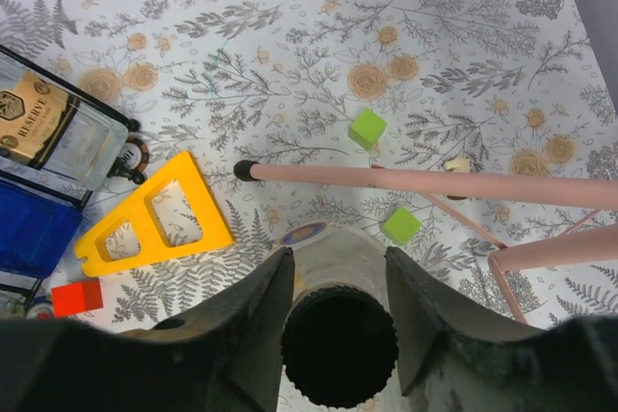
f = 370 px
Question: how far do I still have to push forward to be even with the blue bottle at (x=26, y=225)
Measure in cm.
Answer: 8.9 centimeters.

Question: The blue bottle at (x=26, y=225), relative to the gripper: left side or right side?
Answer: Left.

